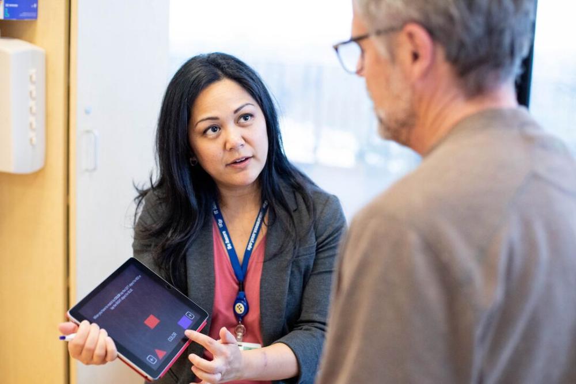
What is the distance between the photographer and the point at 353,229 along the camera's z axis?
2.58 feet

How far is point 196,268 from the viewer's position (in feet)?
5.33

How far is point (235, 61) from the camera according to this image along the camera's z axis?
1672mm

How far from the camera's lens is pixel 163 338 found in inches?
58.3

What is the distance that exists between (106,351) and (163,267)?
0.94 feet

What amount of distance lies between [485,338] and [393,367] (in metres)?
0.11

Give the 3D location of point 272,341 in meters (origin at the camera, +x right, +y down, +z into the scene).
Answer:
(-0.04, 0.37, 1.62)

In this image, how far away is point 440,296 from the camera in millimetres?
730

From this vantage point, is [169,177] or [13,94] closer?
[169,177]

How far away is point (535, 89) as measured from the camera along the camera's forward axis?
190 centimetres

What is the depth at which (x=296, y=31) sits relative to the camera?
7.59 ft

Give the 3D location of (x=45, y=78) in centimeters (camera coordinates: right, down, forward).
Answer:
(-82, -39, 218)

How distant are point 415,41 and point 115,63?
164 cm

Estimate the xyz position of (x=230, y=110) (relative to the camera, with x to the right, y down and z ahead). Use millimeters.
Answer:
(-143, -200, 1584)

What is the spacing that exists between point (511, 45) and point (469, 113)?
105 mm

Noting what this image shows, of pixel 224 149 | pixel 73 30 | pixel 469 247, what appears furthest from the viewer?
pixel 73 30

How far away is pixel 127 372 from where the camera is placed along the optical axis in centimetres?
243

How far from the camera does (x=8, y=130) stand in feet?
7.06

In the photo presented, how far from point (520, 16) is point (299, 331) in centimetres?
99

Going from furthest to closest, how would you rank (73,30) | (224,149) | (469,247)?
(73,30) → (224,149) → (469,247)

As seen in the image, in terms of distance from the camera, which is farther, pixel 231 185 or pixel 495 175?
pixel 231 185

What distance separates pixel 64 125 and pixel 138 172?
1.09 feet

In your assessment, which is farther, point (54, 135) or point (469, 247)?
point (54, 135)
